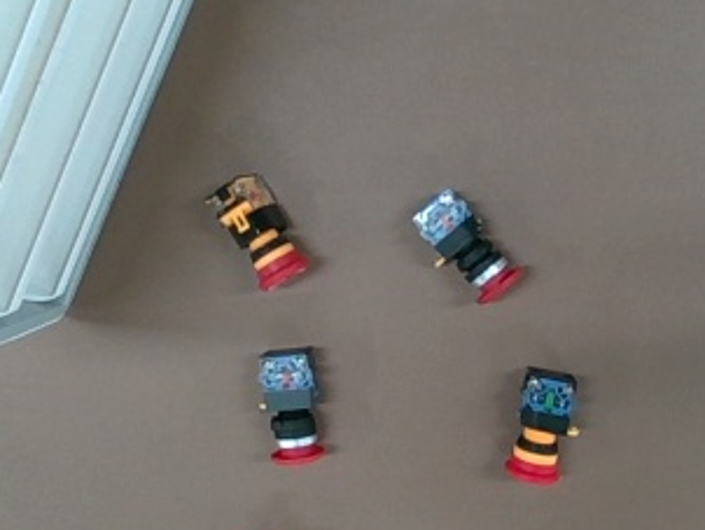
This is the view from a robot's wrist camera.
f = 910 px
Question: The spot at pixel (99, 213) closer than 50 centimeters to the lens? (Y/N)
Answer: N

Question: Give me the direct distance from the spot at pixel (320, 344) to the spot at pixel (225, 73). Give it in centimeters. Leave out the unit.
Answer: 20.0

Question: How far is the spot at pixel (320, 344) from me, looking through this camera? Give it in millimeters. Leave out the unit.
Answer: 648

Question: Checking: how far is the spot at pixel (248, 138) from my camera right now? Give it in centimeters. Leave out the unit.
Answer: 63.7

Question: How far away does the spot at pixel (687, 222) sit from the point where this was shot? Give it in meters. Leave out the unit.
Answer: 0.609

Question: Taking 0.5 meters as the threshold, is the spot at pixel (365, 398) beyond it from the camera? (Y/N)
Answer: Y

